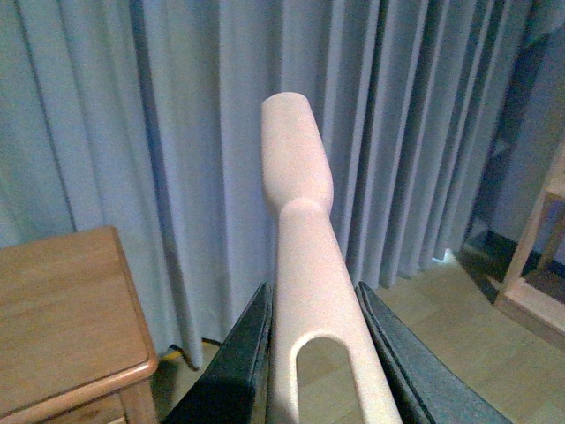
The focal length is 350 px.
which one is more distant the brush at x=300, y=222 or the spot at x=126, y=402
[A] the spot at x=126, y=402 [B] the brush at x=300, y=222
A
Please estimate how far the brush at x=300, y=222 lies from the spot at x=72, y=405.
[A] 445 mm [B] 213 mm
A
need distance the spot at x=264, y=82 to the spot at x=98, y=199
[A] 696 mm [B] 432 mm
B
